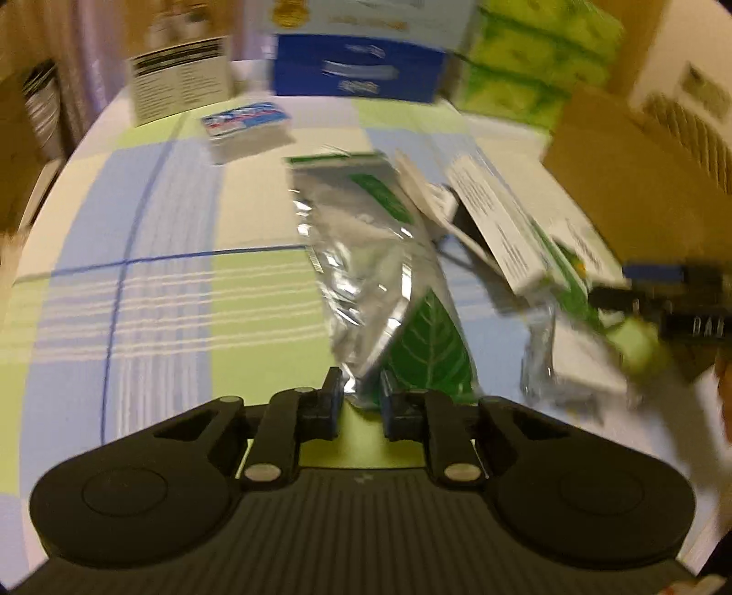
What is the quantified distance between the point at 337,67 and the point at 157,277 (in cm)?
34.2

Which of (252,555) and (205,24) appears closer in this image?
(252,555)

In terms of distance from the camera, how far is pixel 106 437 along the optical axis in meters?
0.14

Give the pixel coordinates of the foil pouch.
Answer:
(366, 256)

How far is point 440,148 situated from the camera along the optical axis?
0.36 meters

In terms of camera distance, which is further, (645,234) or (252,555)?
(645,234)

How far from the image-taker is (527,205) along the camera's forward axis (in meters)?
0.33

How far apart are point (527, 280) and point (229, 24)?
1.351 ft

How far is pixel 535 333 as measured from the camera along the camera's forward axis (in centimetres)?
22.4

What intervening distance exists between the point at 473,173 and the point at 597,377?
178 mm

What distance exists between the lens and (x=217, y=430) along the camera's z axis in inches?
2.94

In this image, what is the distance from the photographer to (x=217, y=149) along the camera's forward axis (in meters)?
0.28

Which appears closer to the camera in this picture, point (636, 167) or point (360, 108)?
point (636, 167)

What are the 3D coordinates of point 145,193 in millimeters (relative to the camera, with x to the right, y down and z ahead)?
(-197, -89, 254)

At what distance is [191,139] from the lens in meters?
0.31

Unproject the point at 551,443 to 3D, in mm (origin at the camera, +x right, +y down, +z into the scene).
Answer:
(43, 34, 64)

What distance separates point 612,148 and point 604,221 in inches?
3.39

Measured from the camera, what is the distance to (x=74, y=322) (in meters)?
0.17
